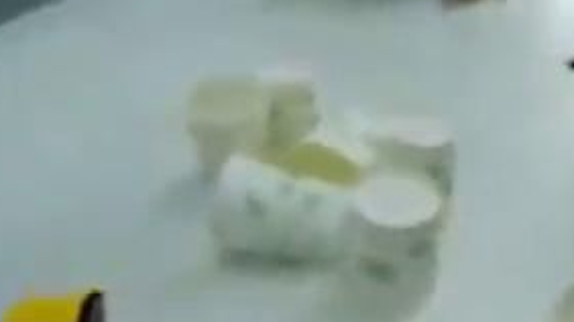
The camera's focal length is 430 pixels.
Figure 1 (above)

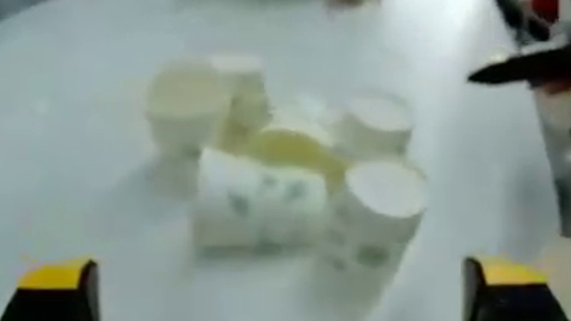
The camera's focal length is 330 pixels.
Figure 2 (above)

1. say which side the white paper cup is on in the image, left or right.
left
